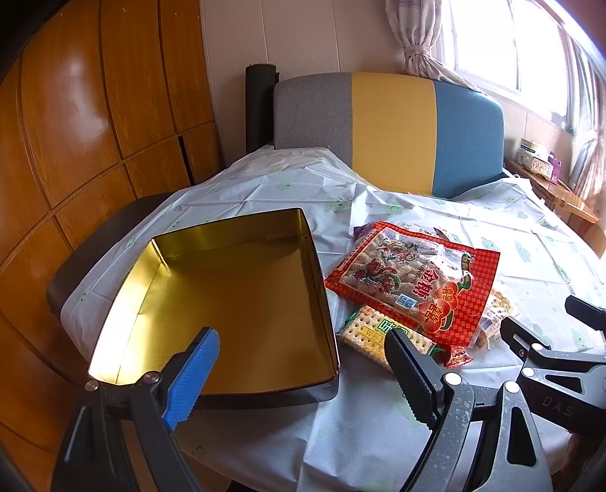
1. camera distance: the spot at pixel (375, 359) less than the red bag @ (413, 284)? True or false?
True
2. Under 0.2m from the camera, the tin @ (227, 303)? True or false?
False
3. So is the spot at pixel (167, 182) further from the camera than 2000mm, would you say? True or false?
False
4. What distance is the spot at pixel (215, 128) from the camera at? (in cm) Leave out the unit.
125.5
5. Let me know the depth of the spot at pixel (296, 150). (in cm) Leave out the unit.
88.4
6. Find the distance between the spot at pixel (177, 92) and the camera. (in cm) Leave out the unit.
85.7
